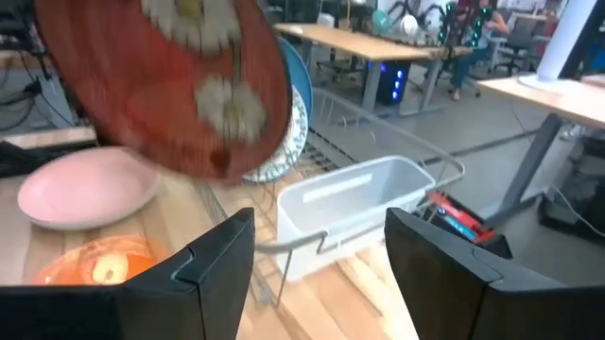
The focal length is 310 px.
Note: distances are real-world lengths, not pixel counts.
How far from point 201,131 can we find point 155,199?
0.317 meters

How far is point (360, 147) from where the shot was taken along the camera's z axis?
257.2 centimetres

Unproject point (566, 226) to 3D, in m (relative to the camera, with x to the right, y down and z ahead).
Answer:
(1.555, 0.347, 1.784)

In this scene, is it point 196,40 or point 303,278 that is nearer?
point 196,40

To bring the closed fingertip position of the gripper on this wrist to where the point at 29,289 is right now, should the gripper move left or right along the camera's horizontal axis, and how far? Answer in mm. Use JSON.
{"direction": "left", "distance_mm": 42}

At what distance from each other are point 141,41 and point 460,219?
1.302m

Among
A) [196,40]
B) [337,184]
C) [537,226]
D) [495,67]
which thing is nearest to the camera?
[196,40]

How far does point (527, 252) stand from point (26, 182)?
205.1 centimetres

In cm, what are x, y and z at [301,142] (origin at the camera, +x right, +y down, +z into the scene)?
(0.0, -5.0, 61.5)

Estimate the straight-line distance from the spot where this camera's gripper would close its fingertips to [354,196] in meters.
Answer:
0.276

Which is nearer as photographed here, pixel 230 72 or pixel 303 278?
pixel 230 72

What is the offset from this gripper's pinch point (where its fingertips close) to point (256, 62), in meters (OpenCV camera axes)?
(-0.041, -0.091, 0.104)

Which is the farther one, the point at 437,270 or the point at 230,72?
the point at 230,72

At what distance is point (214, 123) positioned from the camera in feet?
0.837

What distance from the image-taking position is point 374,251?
455mm

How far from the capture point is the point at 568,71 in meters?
1.585

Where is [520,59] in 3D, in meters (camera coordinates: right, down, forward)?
(3.159, -1.543, 4.389)

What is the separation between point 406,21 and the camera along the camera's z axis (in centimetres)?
315.0

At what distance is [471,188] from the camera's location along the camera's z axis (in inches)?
84.10

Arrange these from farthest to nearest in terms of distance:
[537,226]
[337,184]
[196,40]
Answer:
[537,226] → [337,184] → [196,40]

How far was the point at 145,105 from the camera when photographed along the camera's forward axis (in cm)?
25.8

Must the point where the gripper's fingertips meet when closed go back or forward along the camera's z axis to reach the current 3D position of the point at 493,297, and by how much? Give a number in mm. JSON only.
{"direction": "back", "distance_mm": 53}

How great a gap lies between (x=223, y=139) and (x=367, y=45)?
2877 mm

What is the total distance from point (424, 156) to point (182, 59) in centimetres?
254.5

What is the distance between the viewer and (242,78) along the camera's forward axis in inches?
8.89

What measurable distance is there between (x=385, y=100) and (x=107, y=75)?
11.150ft

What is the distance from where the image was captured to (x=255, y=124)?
244mm
